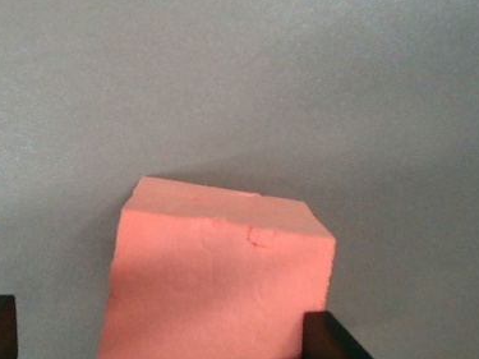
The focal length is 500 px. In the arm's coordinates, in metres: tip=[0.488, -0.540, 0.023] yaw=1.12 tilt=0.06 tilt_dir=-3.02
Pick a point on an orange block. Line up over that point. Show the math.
Orange block: at (215, 314)
Where the gripper would land: (163, 328)
Offset right in the picture ≈ 0.017 m
Offset up in the picture ≈ 0.015 m
Picture right, in the arm's axes = (cos(yaw), sin(yaw)) = (cos(1.12), sin(1.12)) = (0.436, 0.900)
Picture up, in the arm's axes = (-sin(yaw), cos(yaw)) = (-0.900, 0.436)
Move = offset right × picture right + offset up × picture up = 0.017 × (0.436, 0.900) + 0.015 × (-0.900, 0.436) = (-0.006, 0.022) m
New position = tip + move = (0.488, -0.540) + (-0.006, 0.022) = (0.482, -0.518) m
Length of the move = √((-0.006)² + 0.022²) = 0.023 m
Already lined up (within 0.02 m)? 0.023 ≥ 0.02, so no
